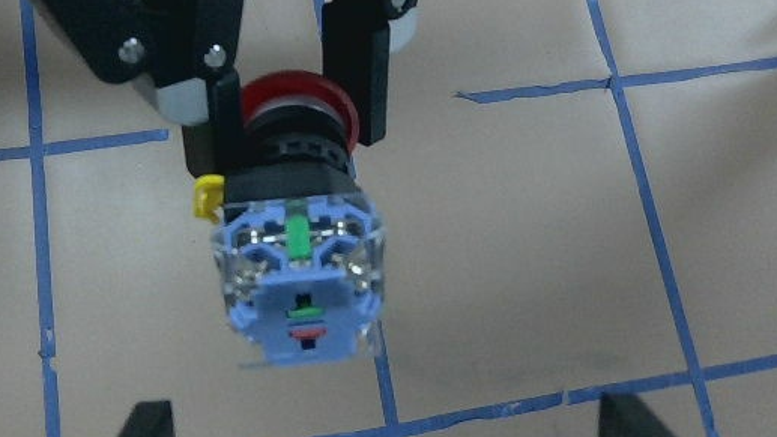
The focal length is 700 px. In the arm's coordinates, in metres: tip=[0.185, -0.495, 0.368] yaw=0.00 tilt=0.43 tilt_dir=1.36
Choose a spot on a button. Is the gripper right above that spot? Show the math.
Button: at (298, 269)
Going straight down, the gripper lands at: (304, 396)
Offset right in the picture ≈ -0.020 m
Offset up in the picture ≈ 0.029 m
Picture right, in the arm's axes = (cos(yaw), sin(yaw)) = (cos(0.00), sin(0.00)) = (1.000, 0.000)
Picture up, in the arm's axes = (-sin(yaw), cos(yaw)) = (0.000, 1.000)
Move = offset right * picture right + offset up * picture up = -0.020 * (1.000, 0.000) + 0.029 * (0.000, 1.000) = (-0.020, 0.029) m
New position = tip + move = (0.185, -0.495) + (-0.020, 0.029) = (0.165, -0.466) m
Distance to move = sqrt((-0.020)^2 + 0.029^2) = 0.035 m
Lined up (within 0.02 m)? 0.035 >= 0.02, so no
